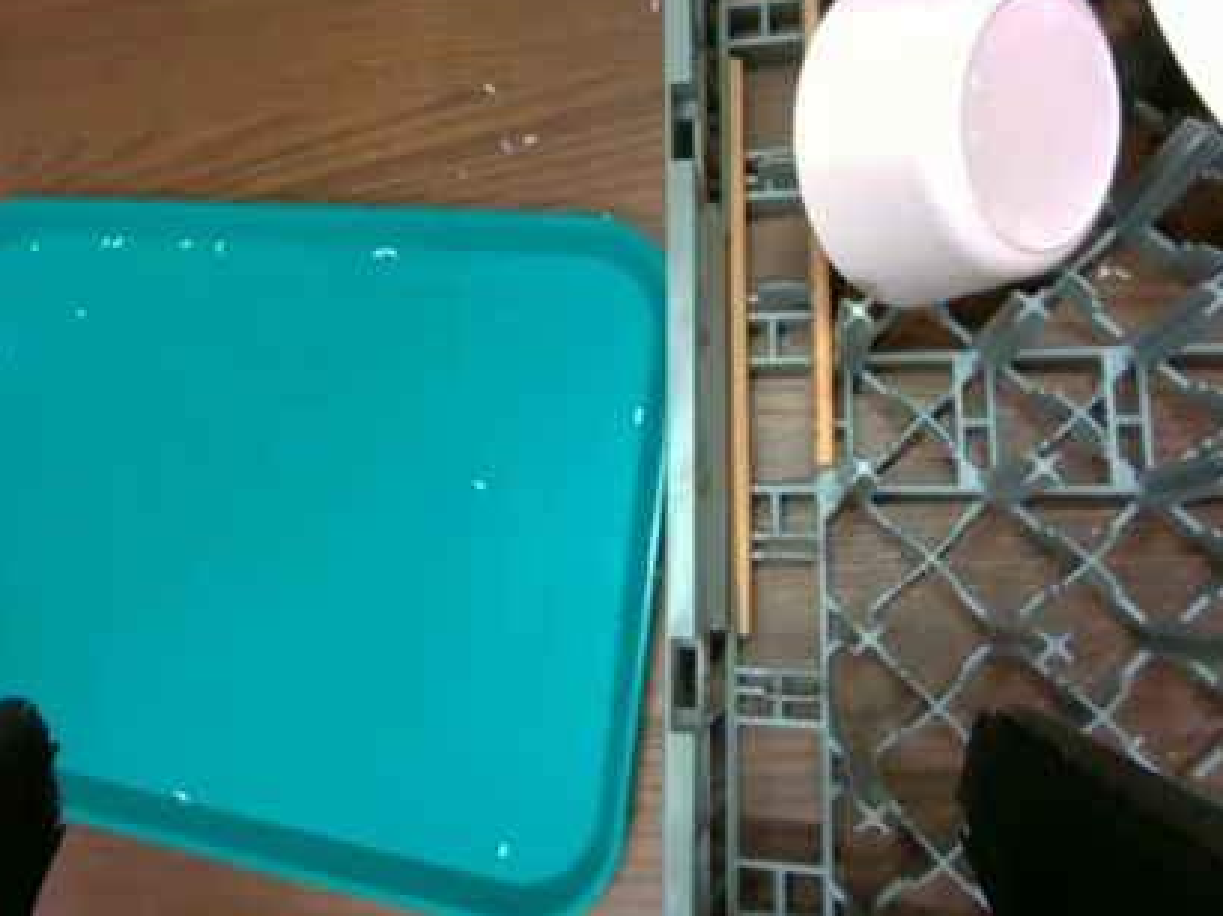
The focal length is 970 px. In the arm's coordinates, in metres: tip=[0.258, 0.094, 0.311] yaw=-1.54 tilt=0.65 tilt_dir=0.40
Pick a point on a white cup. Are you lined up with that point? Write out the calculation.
White cup: pixel (959, 105)
Spot straight below the gripper: (702, 626)
Error right in the picture ≈ 0.082 m
Error up in the picture ≈ 0.153 m
Picture right, in the arm's axes = (cos(yaw), sin(yaw)) = (cos(-1.54), sin(-1.54)) = (0.031, -1.000)
Picture up, in the arm's axes = (-sin(yaw), cos(yaw)) = (1.000, 0.031)
Move = error right × picture right + error up × picture up = 0.082 × (0.031, -1.000) + 0.153 × (1.000, 0.031) = (0.156, -0.077) m
Goal = tip + move = (0.258, 0.094) + (0.156, -0.077) = (0.414, 0.017) m
Length of the move = √(0.156² + (-0.077)²) = 0.174 m
Lined up (within 0.02 m)? 0.174 ≥ 0.02, so no
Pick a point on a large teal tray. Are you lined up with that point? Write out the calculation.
Large teal tray: pixel (269, 529)
Spot straight below the gripper: (702, 626)
Error right in the picture ≈ -0.210 m
Error up in the picture ≈ 0.036 m
Picture right, in the arm's axes = (cos(yaw), sin(yaw)) = (cos(-1.54), sin(-1.54)) = (0.031, -1.000)
Picture up, in the arm's axes = (-sin(yaw), cos(yaw)) = (1.000, 0.031)
Move = error right × picture right + error up × picture up = -0.210 × (0.031, -1.000) + 0.036 × (1.000, 0.031) = (0.029, 0.211) m
Goal = tip + move = (0.258, 0.094) + (0.029, 0.211) = (0.287, 0.305) m
Length of the move = √(0.029² + 0.211²) = 0.213 m
Lined up (within 0.02 m)? 0.213 ≥ 0.02, so no
